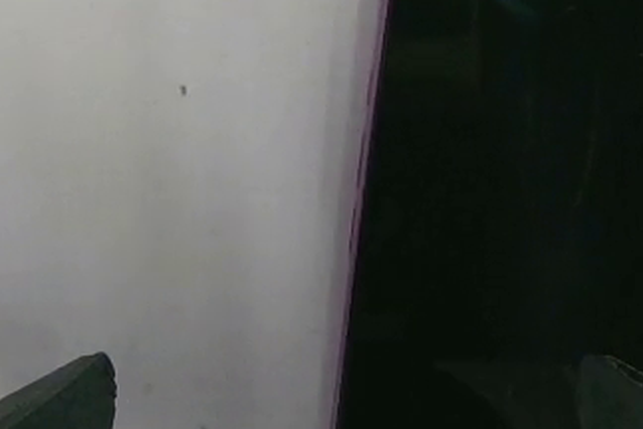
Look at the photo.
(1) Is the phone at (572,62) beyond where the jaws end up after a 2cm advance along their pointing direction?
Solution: yes
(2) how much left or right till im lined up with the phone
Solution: 4.3cm right
